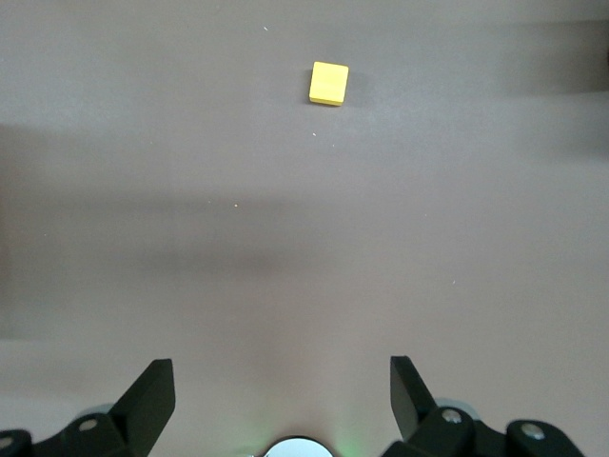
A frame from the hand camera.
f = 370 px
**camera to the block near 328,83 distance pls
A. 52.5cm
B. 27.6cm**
A.

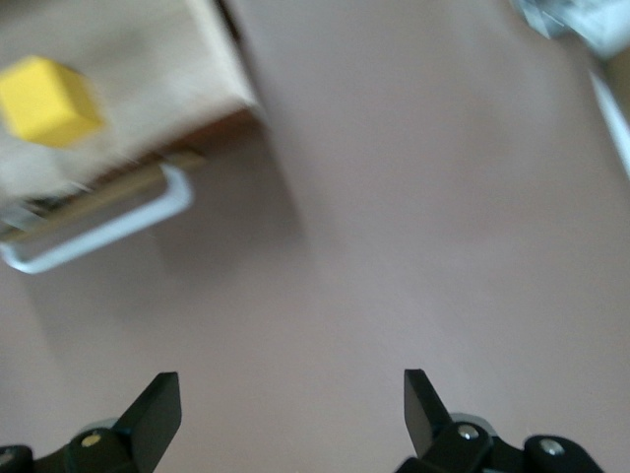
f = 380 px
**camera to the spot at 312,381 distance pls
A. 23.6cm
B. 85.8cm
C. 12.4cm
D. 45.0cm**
D.

